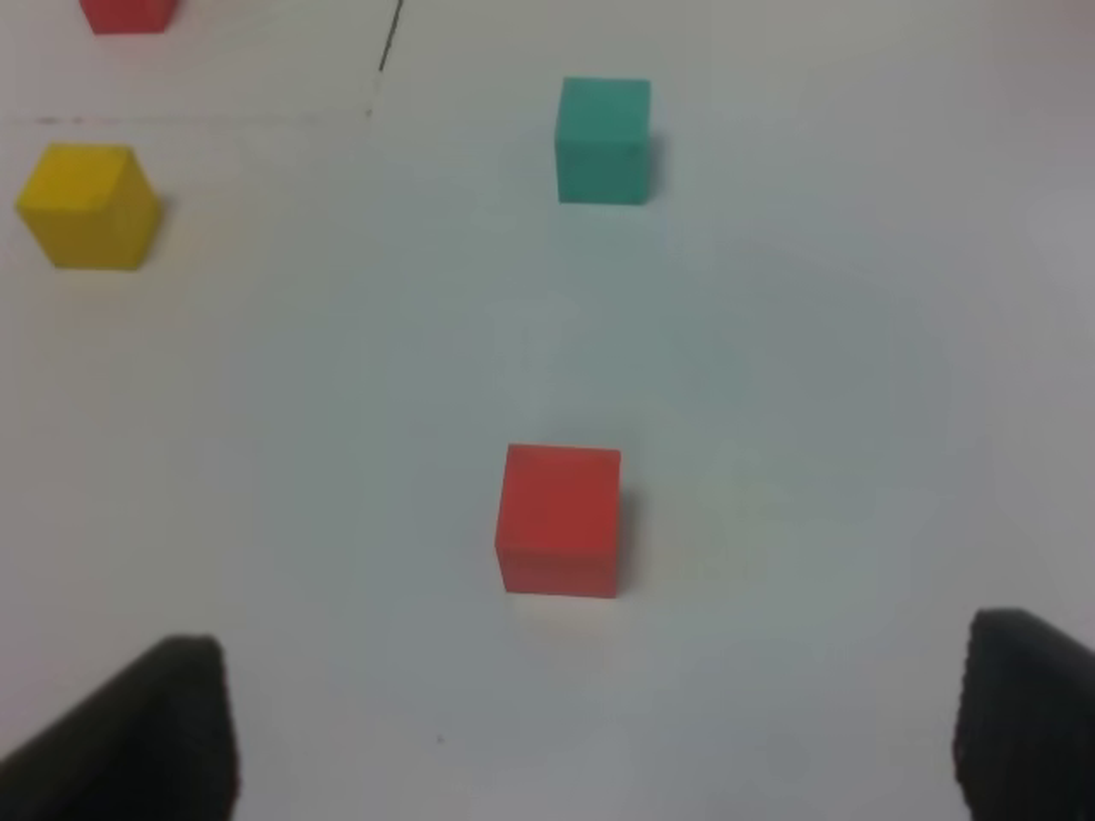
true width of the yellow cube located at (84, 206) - 0.06m.
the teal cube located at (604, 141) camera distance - 0.46m.
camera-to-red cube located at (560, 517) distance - 0.35m.
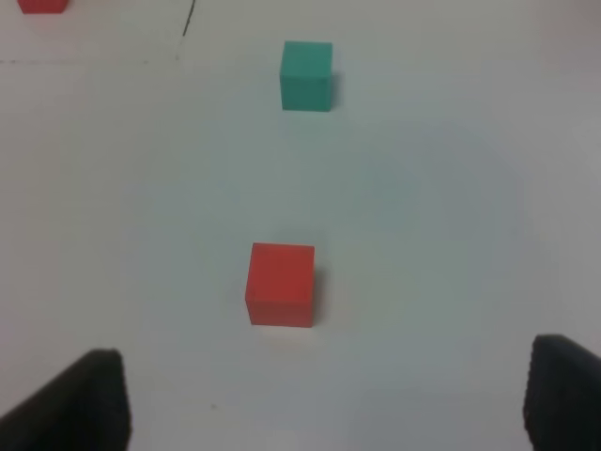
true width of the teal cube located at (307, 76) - 0.04m.
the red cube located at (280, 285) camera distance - 0.35m.
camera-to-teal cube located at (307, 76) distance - 0.46m.
